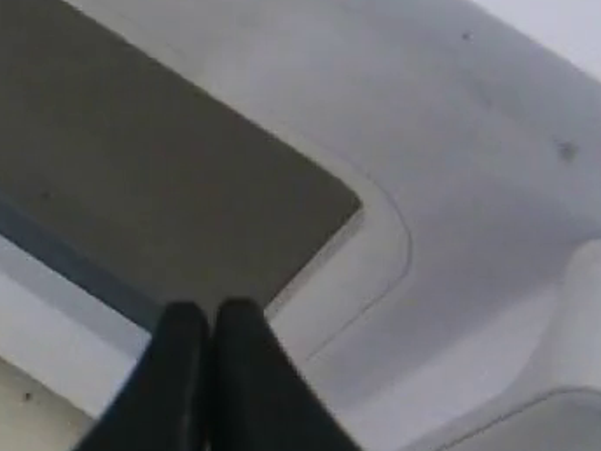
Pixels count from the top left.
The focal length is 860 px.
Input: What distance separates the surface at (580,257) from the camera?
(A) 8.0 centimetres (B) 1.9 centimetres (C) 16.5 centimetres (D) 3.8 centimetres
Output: (C)
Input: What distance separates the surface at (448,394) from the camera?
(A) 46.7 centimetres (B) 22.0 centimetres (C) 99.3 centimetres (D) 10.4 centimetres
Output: (B)
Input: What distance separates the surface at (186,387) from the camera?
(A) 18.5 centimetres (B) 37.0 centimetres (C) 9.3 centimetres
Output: (C)
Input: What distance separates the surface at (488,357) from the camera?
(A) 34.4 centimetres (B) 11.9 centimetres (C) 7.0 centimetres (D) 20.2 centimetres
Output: (D)
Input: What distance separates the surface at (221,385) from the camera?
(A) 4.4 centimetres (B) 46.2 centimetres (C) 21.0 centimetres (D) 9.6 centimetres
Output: (D)
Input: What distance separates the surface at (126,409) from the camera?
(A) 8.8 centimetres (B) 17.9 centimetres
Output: (A)
